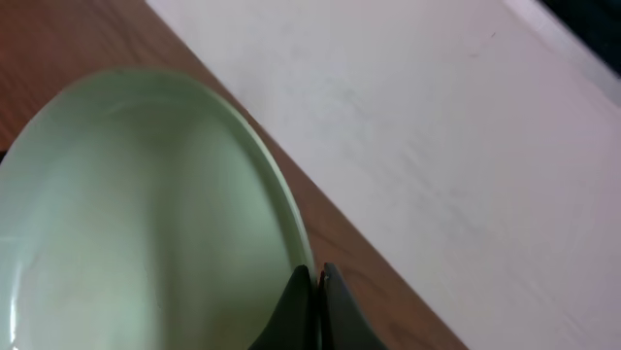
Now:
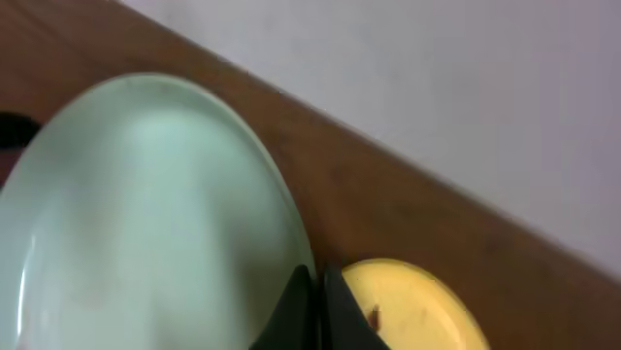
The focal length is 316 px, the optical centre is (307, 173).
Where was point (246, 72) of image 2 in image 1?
[291, 158]
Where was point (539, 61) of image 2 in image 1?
[541, 240]
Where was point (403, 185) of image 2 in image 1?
[399, 306]
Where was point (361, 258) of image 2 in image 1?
out of view
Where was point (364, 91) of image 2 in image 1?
[387, 211]
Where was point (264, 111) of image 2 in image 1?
[298, 198]
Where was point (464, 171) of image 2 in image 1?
[454, 310]
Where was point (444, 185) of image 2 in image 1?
[433, 317]
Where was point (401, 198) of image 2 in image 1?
[395, 319]
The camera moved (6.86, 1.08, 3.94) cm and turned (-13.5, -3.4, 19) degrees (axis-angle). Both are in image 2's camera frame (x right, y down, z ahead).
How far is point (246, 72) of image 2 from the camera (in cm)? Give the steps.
Match in image 1: (291, 158)
Lens distortion: small
With the camera's turn undone = (291, 158) rotated by (13.5, 3.4, -19) degrees = (293, 86)
Shift in x = 293 − 246 = 47 px
Pixels from centre = 293 − 307 = -14 px
Depth = (focal length × move right − pixels from centre × move ahead) ÷ shift = (316 × 6.86 − (-14) × 3.94) ÷ 47 = (2167.76 − (-55.16)) ÷ 47 = 2222.92 ÷ 47 = 47.3 cm
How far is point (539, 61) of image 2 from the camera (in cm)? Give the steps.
Match in image 1: (541, 240)
Lens distortion: small
With the camera's turn undone = (541, 240) rotated by (13.5, 3.4, -19) degrees = (570, 80)
Shift in x = 570 − 539 = 31 px
Pixels from centre = 570 − 307 = 263 px
Depth = (focal length × move right − pixels from centre × move ahead) ÷ shift = (316 × 6.86 − 263 × 3.94) ÷ 31 = (2167.76 − 1036.22) ÷ 31 = 1131.54 ÷ 31 = 36.5 cm
